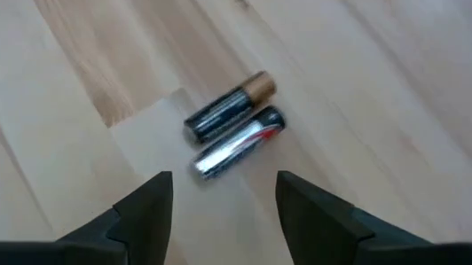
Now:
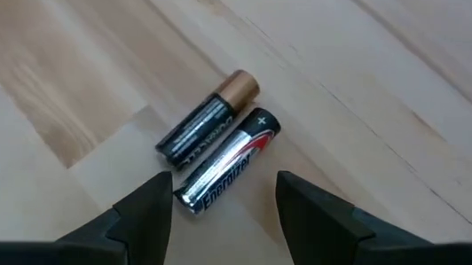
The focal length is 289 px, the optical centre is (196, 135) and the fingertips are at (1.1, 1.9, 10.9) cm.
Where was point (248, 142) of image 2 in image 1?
[258, 131]
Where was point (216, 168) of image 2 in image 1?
[228, 147]
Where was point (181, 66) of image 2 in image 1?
[214, 59]
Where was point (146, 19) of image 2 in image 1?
[191, 16]
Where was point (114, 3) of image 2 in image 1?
[167, 0]
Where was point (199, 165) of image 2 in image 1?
[215, 142]
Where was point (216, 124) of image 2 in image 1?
[238, 111]
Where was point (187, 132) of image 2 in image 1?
[213, 113]
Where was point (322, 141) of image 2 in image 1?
[319, 140]
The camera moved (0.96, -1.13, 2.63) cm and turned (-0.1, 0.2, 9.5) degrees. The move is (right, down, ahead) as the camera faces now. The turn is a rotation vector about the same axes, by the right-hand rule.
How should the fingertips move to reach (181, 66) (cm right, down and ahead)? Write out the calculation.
Same point in image 1: (214, 59)
Lens distortion: small
Without the rotation = (214, 59) rotated by (0.1, -0.2, -9.5) degrees = (200, 57)
Shift in x = 200 - 181 = 19 px
Pixels from centre = 200 - 196 = 4 px
Depth = (focal length * move right - pixels from centre * move ahead) / shift = (289 * 0.96 - 4 * 2.63) / 19 = (277.44 - 10.52) / 19 = 266.92 / 19 = 14.0 cm
Right of the camera = (x - centre x) * depth / focal length = (181 - 196) * 14.0 / 289 = -0.7 cm
Down from the camera = (y - centre y) * depth / focal length = (66 - 135) * 14.0 / 289 = -3.3 cm
Offset = (right, down, depth) - fingertips = (-0.7, -3.3, 14.0) - (1.1, 1.9, 10.9) = (-1.8, -5.2, 3.1) cm
Between the fingers? no
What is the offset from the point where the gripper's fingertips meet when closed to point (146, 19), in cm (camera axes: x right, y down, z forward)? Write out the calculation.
Same point in image 1: (191, 16)
Lens distortion: small
Without the rotation = (191, 16) rotated by (0.1, -0.2, -9.5) degrees = (170, 18)
Shift in x = 170 - 146 = 24 px
Pixels from centre = 170 - 196 = -26 px
Depth = (focal length * move right - pixels from centre * move ahead) / shift = (289 * 0.96 - (-26) * 2.63) / 24 = (277.44 - (-68.38)) / 24 = 345.82 / 24 = 14.4 cm
Right of the camera = (x - centre x) * depth / focal length = (146 - 196) * 14.4 / 289 = -2.5 cm
Down from the camera = (y - centre y) * depth / focal length = (19 - 135) * 14.4 / 289 = -5.8 cm
Offset = (right, down, depth) - fingertips = (-2.5, -5.8, 14.4) - (1.1, 1.9, 10.9) = (-3.6, -7.7, 3.5) cm
Between the fingers? no
